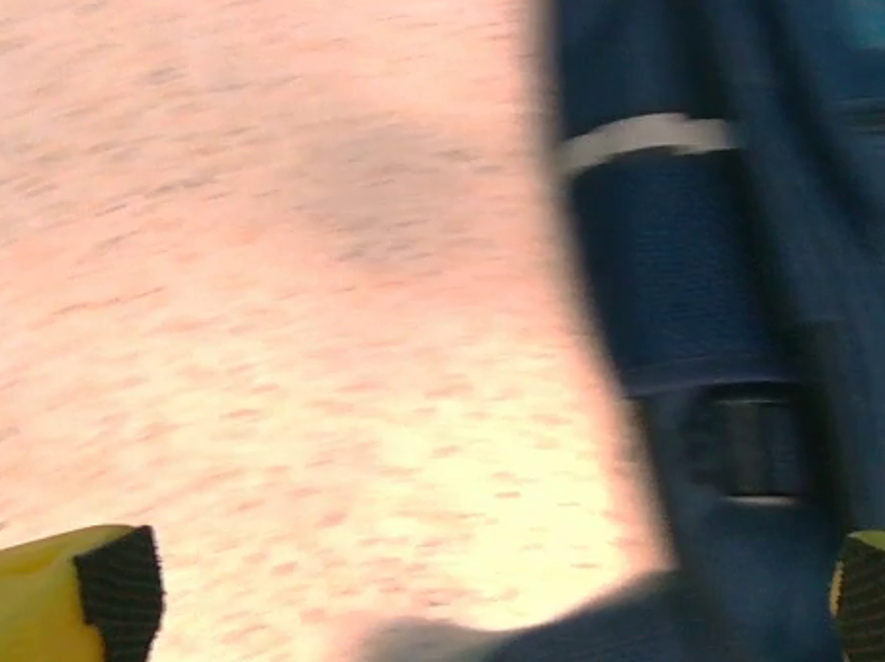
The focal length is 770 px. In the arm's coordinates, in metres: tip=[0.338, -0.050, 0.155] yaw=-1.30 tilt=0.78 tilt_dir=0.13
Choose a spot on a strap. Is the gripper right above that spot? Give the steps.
Strap: at (604, 653)
Where the gripper would land: (424, 555)
Error right in the image ≈ 0.055 m
Error up in the image ≈ -0.028 m
Image right, in the arm's axes = (cos(yaw), sin(yaw)) = (cos(-1.30), sin(-1.30)) = (0.267, -0.964)
Image up, in the arm's axes = (-sin(yaw), cos(yaw)) = (0.964, 0.267)
Move = error right * image right + error up * image up = 0.055 * (0.267, -0.964) + (-0.028) * (0.964, 0.267) = (-0.012, -0.060) m
New position = tip + move = (0.338, -0.050) + (-0.012, -0.060) = (0.326, -0.110) m
Length of the move = sqrt((-0.012)^2 + (-0.060)^2) = 0.061 m
Lined up (within 0.02 m)? 0.061 >= 0.02, so no
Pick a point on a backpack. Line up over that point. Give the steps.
Backpack: at (829, 41)
Where the gripper would land: (424, 555)
Error right in the image ≈ 0.117 m
Error up in the image ≈ 0.147 m
Image right, in the arm's axes = (cos(yaw), sin(yaw)) = (cos(-1.30), sin(-1.30)) = (0.267, -0.964)
Image up, in the arm's axes = (-sin(yaw), cos(yaw)) = (0.964, 0.267)
Move = error right * image right + error up * image up = 0.117 * (0.267, -0.964) + 0.147 * (0.964, 0.267) = (0.173, -0.074) m
New position = tip + move = (0.338, -0.050) + (0.173, -0.074) = (0.511, -0.124) m
Length of the move = sqrt(0.173^2 + (-0.074)^2) = 0.188 m
Lined up already (within 0.02 m)? 0.188 >= 0.02, so no
